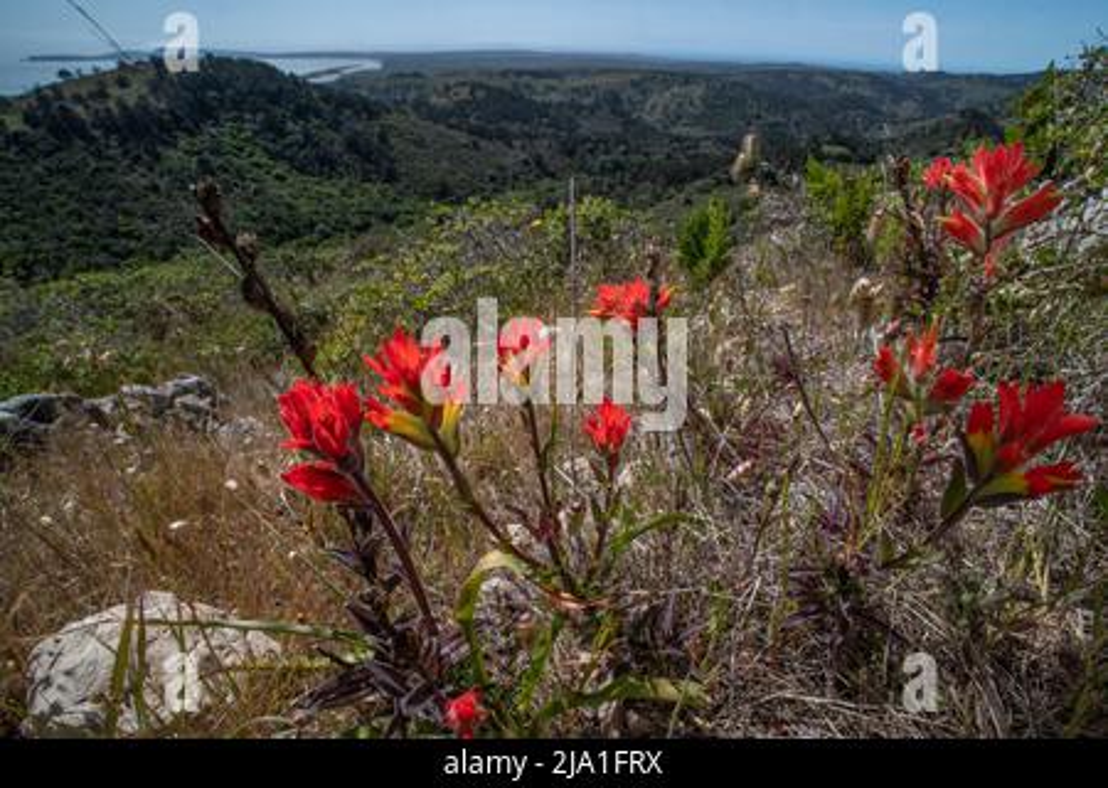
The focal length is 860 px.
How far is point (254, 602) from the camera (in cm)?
69.5
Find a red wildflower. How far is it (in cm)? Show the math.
Position in the image: (1023, 439)
Endpoints: (981, 481), (1064, 400)
Size in pixels = sqrt((1064 - 981)^2 + (481 - 400)^2) = 116 px
Real size: about 6.4 cm
Distance = focal length * real size / size in pixels = 860 * 6.4 / 116 = 47.4 cm
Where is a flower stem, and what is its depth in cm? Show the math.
Position in the image: (547, 498)
Endpoints: (528, 397), (567, 589)
Size in pixels = sqrt((567 - 528)^2 + (589 - 397)^2) = 196 px
Real size: about 12.6 cm
Distance = focal length * real size / size in pixels = 860 * 12.6 / 196 = 55.3 cm
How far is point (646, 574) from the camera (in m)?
0.643
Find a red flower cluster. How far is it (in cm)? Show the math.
Position in the image: (991, 198)
Endpoints: (944, 217), (1052, 183)
Size in pixels = sqrt((1052 - 944)^2 + (217 - 183)^2) = 113 px
Real size: about 7.9 cm
Distance = focal length * real size / size in pixels = 860 * 7.9 / 113 = 60.1 cm
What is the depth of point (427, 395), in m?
0.477
